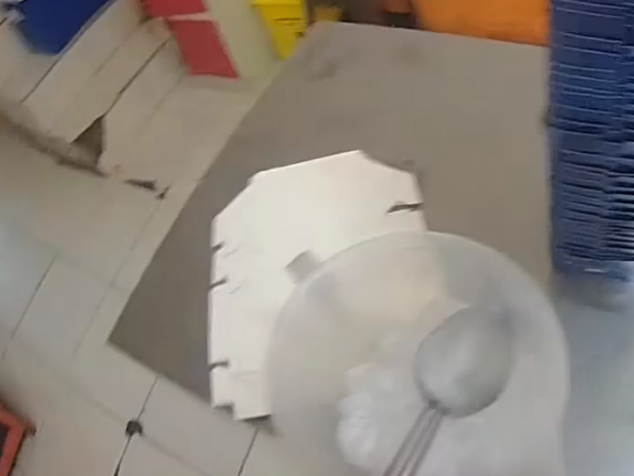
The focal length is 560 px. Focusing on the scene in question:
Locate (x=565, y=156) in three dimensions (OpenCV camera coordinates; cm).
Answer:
(20.9, -6.8, 44.0)

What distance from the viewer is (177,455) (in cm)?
155.7

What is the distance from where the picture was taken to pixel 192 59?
7.030 ft

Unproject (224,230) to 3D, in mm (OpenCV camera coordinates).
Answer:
(-135, -8, 811)

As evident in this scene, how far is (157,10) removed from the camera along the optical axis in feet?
6.710

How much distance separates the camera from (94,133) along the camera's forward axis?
2275 millimetres

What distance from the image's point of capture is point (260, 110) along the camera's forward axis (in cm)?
93.0

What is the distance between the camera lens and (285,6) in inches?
72.41

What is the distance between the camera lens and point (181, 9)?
199.1cm

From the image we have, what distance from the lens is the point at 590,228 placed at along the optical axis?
1.711 ft

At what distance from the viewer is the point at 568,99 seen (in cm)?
38.6

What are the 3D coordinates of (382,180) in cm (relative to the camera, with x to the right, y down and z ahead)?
(8.9, -7.8, 75.8)
